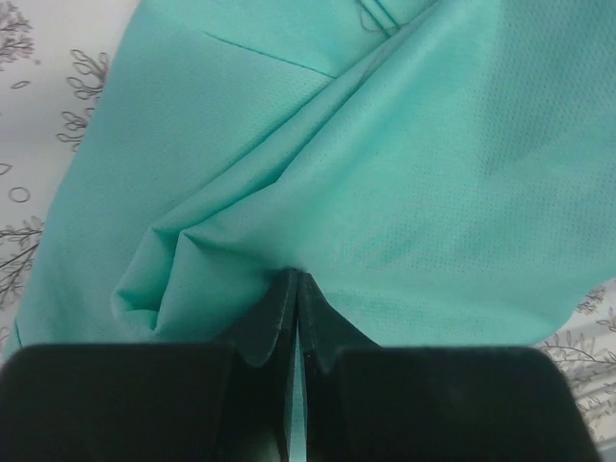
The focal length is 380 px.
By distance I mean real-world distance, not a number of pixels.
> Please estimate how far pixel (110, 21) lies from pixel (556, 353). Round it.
My estimate is 0.25 m.
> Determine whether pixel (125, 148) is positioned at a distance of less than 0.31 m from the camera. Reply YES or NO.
YES.
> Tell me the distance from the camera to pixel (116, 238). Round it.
About 0.14 m from the camera.
